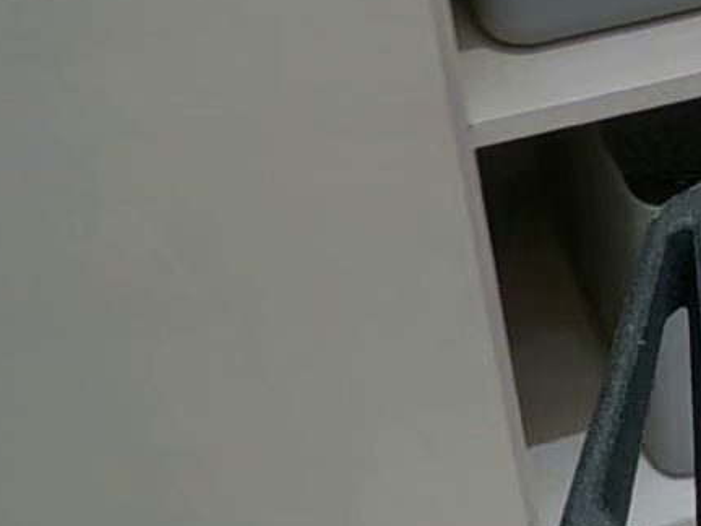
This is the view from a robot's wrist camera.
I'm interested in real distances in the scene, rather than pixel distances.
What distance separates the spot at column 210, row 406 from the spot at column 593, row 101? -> Close to 0.266 m.
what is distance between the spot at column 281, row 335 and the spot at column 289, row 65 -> roughly 0.162 m
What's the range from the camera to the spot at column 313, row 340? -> The spot at column 313, row 340 sits about 0.587 m away.
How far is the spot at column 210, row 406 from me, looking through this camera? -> Roughly 0.612 m from the viewpoint.
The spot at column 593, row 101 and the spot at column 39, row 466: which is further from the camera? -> The spot at column 39, row 466, by depth.
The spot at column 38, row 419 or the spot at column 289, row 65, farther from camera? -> Farther: the spot at column 38, row 419
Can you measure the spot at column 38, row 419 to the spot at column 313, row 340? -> Roughly 0.145 m in a straight line.
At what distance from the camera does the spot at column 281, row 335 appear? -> Close to 0.580 m.
